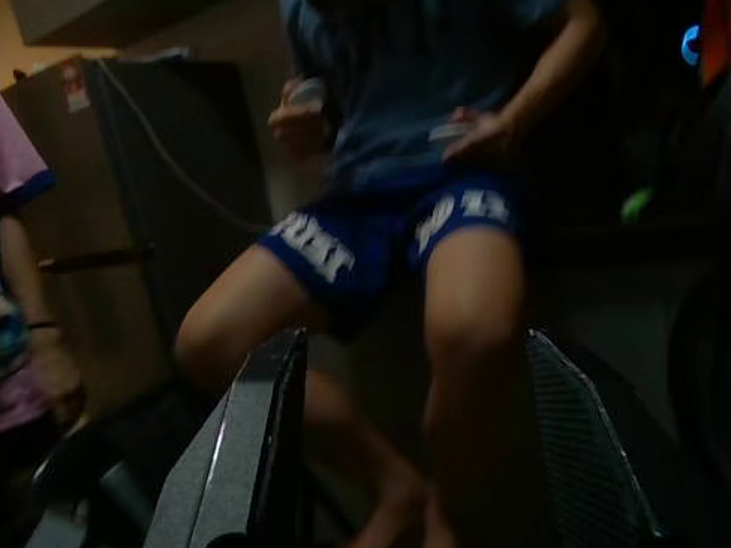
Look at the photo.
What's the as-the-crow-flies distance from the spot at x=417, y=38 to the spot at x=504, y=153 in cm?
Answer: approximately 23.9 cm
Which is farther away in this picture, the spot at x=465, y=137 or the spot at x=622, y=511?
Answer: the spot at x=465, y=137
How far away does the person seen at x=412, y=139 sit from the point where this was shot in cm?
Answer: approximately 96.4 cm
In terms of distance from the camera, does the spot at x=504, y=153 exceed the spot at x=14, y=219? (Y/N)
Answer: N
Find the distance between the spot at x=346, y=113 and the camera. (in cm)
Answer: approximately 106.0 cm
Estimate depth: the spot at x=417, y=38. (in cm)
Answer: approximately 96.3 cm
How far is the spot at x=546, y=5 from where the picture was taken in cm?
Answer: approximately 94.6 cm
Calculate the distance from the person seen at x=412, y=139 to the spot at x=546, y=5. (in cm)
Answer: approximately 29.4 cm
